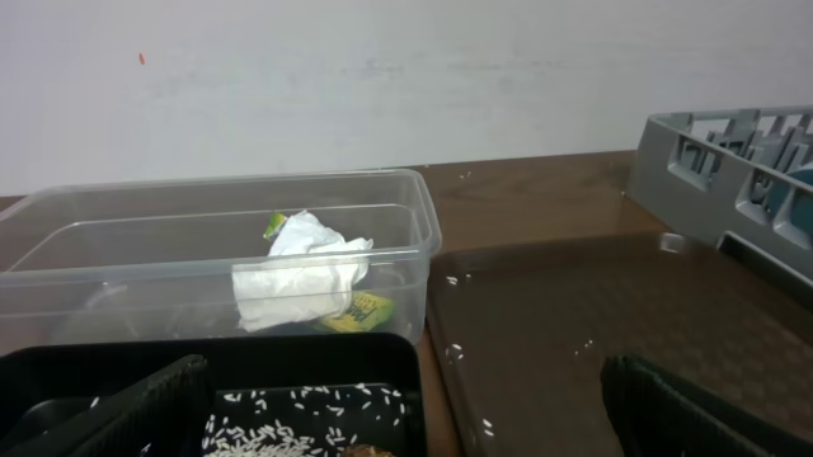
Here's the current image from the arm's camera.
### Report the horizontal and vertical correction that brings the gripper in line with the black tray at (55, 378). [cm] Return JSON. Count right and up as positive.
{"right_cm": -23.3, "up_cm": -13.6}

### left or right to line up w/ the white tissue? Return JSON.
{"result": "left"}

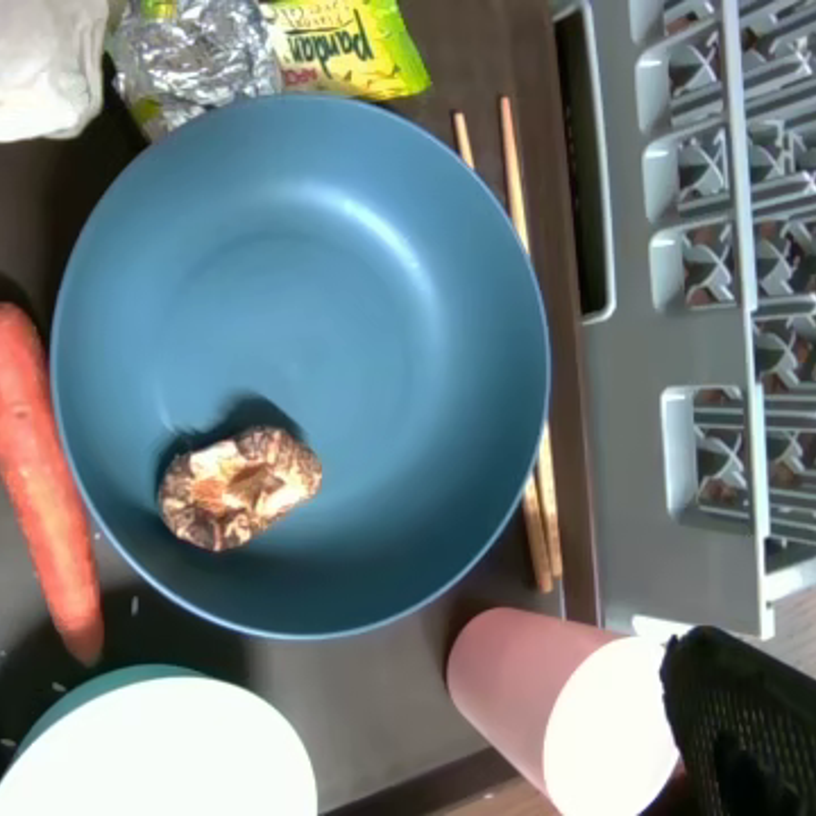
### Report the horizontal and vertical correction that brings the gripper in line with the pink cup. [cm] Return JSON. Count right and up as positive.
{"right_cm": 8.8, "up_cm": -14.8}

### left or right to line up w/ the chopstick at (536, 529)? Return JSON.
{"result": "right"}

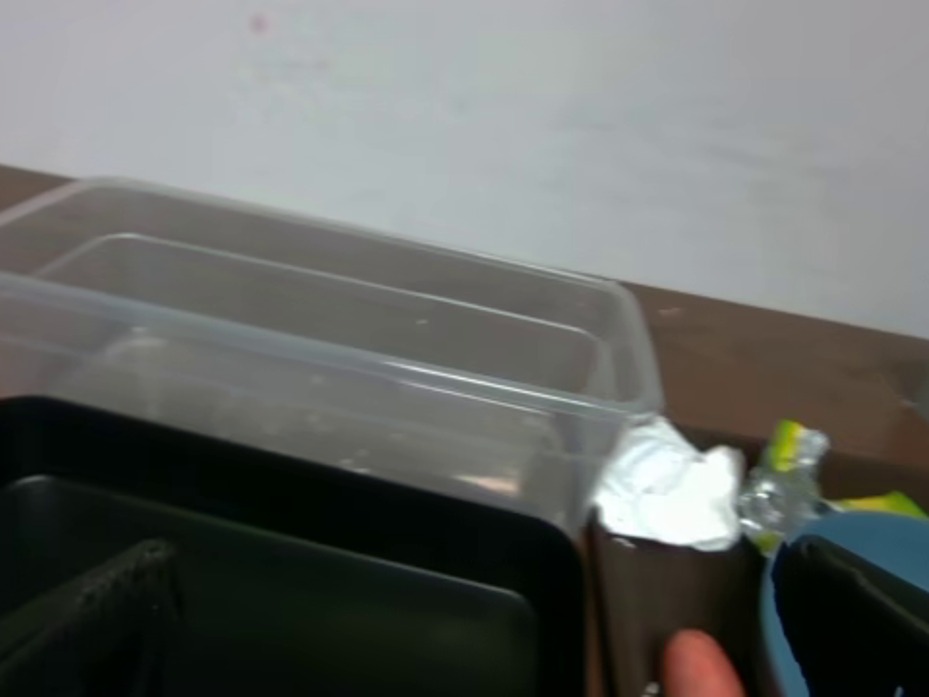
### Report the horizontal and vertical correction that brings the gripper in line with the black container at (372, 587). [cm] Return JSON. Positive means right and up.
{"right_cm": -4.8, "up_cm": -14.3}

